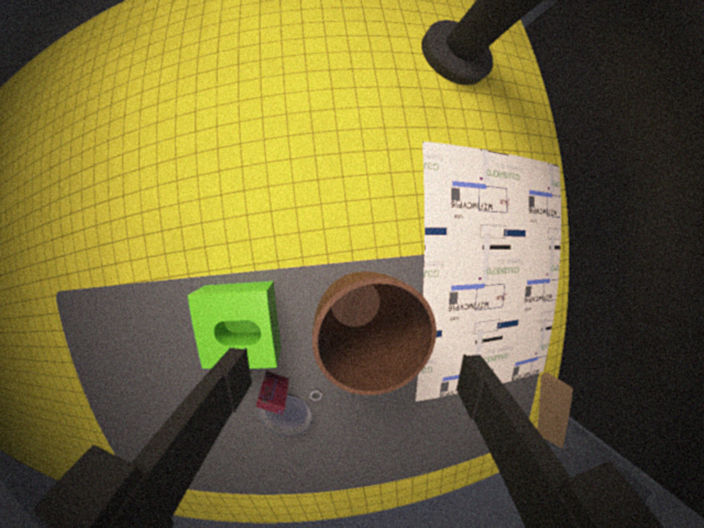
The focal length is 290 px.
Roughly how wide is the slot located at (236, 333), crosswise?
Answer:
0.023 meters
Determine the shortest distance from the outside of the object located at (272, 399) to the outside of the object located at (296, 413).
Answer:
0.007 meters
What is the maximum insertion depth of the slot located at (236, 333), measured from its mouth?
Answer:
0.033 meters
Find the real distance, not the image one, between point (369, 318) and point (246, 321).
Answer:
0.122 meters
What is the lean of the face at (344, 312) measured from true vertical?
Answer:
90 degrees
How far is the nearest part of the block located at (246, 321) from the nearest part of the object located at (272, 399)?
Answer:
0.026 meters
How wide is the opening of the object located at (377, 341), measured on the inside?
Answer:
0.078 meters
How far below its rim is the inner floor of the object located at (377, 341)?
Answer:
0.099 meters
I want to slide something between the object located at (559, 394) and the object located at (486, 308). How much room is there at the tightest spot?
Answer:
0.007 meters
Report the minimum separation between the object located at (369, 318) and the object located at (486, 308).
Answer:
0.046 meters
